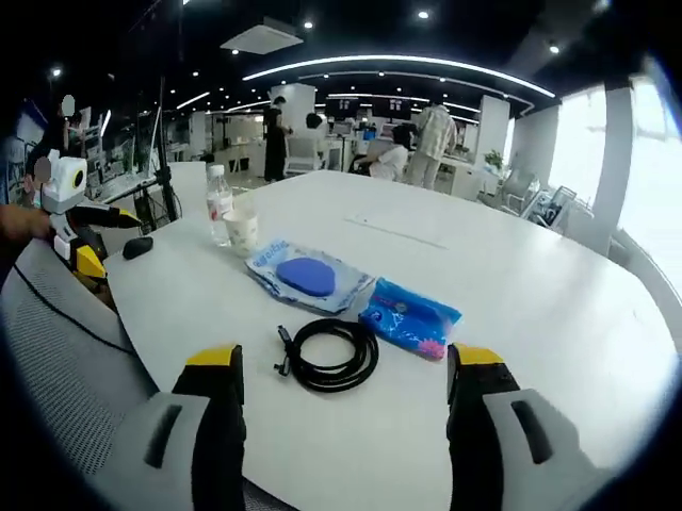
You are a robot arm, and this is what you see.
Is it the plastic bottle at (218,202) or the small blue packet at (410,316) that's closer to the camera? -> the small blue packet
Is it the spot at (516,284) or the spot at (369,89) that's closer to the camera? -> the spot at (516,284)
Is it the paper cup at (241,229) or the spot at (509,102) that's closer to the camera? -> the paper cup at (241,229)
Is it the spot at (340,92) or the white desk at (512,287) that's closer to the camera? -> the white desk at (512,287)
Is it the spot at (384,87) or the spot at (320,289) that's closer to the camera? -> the spot at (320,289)
